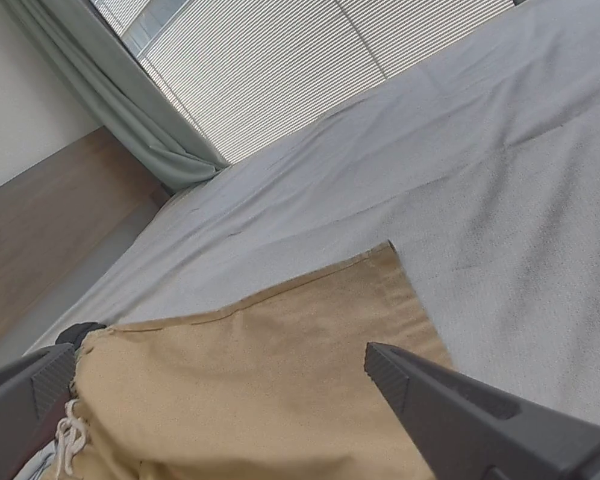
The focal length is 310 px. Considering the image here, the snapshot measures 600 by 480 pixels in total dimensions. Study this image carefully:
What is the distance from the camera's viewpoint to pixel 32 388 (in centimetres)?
5.7

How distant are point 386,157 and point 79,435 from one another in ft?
1.948

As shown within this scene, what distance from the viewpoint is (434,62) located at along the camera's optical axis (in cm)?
75.3

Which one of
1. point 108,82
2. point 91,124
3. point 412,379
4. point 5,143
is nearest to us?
point 412,379

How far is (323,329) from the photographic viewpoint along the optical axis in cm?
29.3

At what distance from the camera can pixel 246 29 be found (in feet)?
3.179

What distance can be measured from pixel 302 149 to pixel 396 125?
301 millimetres

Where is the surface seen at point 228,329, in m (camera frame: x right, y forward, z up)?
(-0.083, 0.368, -0.110)

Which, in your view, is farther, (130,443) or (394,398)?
(130,443)

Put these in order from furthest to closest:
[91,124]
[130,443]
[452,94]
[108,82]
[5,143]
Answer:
[91,124], [108,82], [5,143], [452,94], [130,443]

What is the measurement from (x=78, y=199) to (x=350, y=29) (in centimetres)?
119.5

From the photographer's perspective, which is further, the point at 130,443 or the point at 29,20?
the point at 29,20

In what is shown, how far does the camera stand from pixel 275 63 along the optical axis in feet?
3.399

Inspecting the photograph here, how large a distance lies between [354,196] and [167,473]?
405mm

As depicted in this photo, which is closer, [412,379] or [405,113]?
[412,379]

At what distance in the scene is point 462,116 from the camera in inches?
17.74

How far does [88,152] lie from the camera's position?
42.10 inches

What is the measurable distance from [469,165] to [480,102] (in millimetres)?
174

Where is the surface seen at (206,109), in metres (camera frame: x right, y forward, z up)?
(-0.371, 1.172, 0.539)

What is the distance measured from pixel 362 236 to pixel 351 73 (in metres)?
0.876

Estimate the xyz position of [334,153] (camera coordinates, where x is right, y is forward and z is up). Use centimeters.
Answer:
(7.6, 65.7, 18.0)

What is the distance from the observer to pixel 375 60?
0.990 meters

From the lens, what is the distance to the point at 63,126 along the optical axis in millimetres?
1007
